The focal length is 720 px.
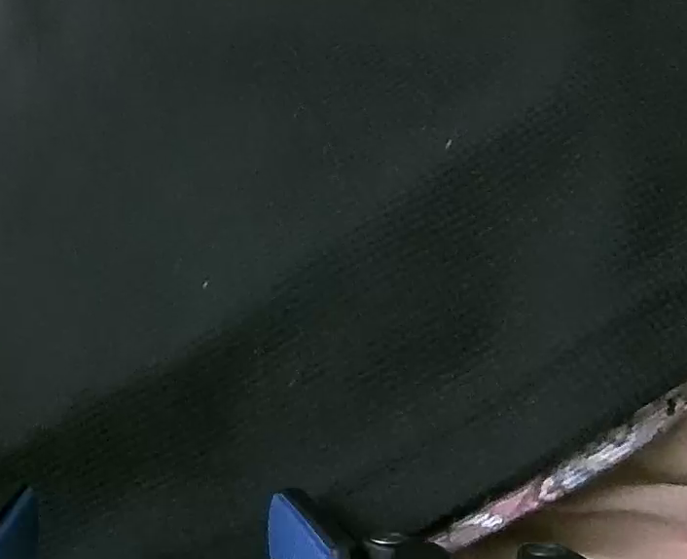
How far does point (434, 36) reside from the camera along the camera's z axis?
219 mm

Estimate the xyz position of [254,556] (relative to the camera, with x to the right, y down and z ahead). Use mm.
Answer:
(-19, 65, 164)

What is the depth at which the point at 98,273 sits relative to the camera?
0.21m

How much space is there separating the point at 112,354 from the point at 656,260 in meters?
0.15

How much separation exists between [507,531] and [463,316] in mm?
52

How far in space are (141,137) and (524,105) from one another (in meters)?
0.12

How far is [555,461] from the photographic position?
0.15 metres

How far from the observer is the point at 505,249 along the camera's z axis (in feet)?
0.60

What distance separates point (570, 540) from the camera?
0.16 m

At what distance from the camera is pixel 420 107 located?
0.21 metres

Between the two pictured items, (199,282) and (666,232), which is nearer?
(666,232)

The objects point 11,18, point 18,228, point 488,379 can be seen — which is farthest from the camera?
point 11,18

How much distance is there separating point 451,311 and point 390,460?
39 millimetres

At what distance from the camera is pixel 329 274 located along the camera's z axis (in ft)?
0.63

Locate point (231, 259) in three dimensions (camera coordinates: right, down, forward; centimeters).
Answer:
(-3.1, -0.6, 20.2)

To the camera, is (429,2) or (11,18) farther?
(11,18)

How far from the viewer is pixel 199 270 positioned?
20.3cm

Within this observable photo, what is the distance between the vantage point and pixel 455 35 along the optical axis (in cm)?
21.7

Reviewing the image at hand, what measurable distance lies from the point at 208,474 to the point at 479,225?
0.306 feet

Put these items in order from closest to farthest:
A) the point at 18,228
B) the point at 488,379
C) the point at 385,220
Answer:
the point at 488,379 → the point at 385,220 → the point at 18,228

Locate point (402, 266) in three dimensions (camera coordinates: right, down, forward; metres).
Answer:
(0.015, -0.003, 0.188)

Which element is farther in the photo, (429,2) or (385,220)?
(429,2)

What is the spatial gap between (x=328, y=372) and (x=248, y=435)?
2.5cm
